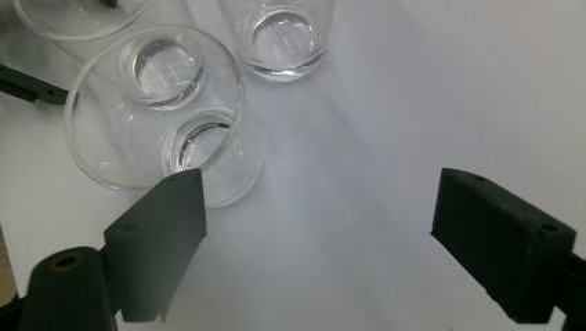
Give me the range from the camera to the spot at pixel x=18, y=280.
The range from the camera to the spot at pixel x=18, y=280 is 18cm.
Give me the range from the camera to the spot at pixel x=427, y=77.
The range from the camera to the spot at pixel x=427, y=77 is 21cm.
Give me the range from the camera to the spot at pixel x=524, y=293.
The range from the camera to the spot at pixel x=524, y=293 is 7cm.
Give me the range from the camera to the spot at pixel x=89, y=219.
The range from the camera to the spot at pixel x=89, y=219 is 19cm.
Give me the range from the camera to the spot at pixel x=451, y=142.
The range from the camera to the spot at pixel x=451, y=142 is 19cm.
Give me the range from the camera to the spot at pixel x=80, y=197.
The range from the camera to the spot at pixel x=80, y=197 is 20cm.
